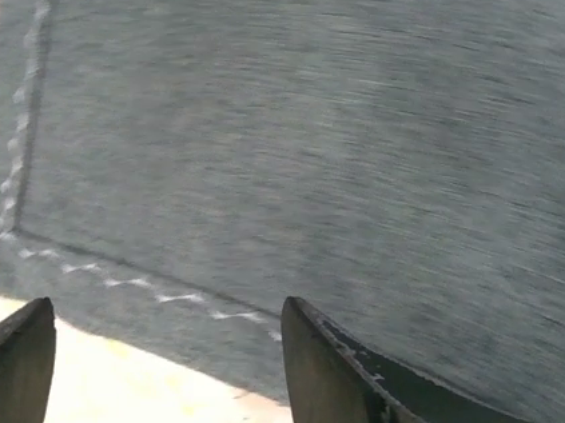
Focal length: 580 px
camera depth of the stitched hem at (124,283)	22.1 cm.
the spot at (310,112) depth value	19.5 cm.
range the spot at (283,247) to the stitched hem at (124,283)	6.6 cm.
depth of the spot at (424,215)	19.0 cm.
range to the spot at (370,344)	20.0 cm.
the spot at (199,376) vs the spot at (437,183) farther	The spot at (199,376).
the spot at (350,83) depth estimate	19.1 cm.
